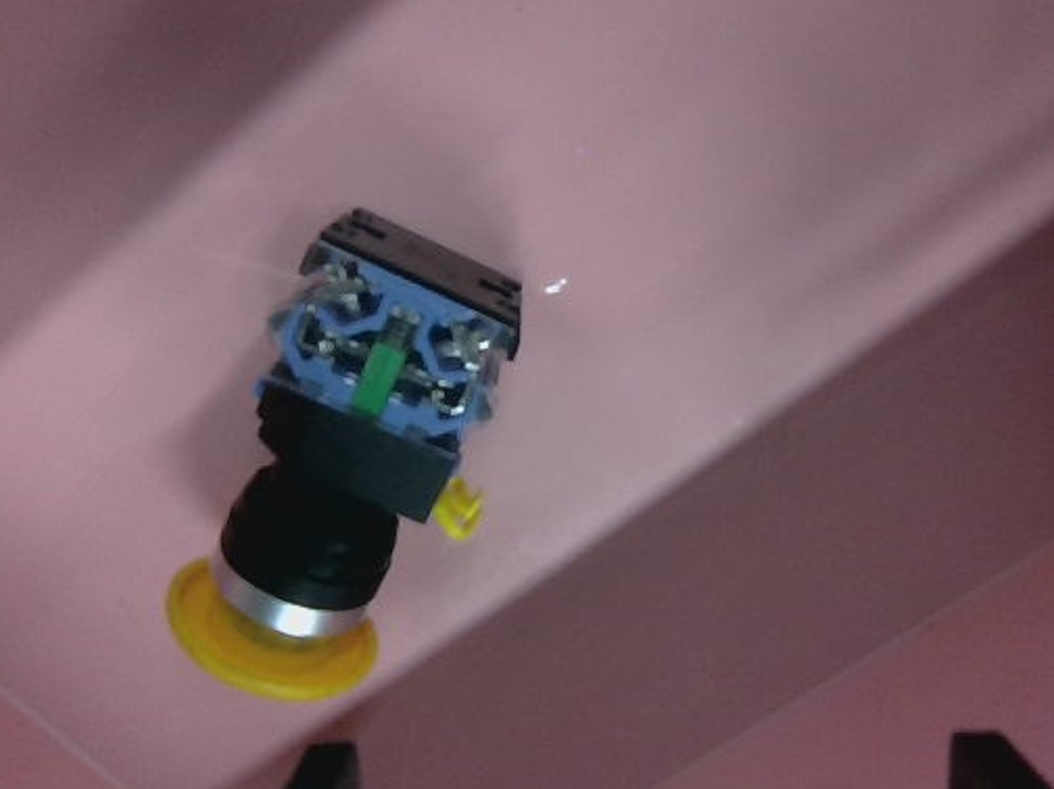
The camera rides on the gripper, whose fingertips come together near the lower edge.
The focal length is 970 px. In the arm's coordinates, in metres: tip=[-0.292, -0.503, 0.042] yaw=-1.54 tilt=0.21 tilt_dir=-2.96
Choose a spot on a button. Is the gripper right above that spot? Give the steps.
Button: at (353, 458)
Spot straight below the gripper: (627, 627)
Error right in the picture ~ -0.045 m
Error up in the picture ~ 0.051 m
Picture right, in the arm's axes = (cos(yaw), sin(yaw)) = (cos(-1.54), sin(-1.54)) = (0.031, -1.000)
Picture up, in the arm's axes = (-sin(yaw), cos(yaw)) = (1.000, 0.031)
Move = error right * picture right + error up * picture up = -0.045 * (0.031, -1.000) + 0.051 * (1.000, 0.031) = (0.050, 0.047) m
Target = tip + move = (-0.292, -0.503) + (0.050, 0.047) = (-0.242, -0.456) m
Distance to move = sqrt(0.050**2 + 0.047**2) = 0.069 m
Lined up (within 0.02 m)? 0.069 >= 0.02, so no
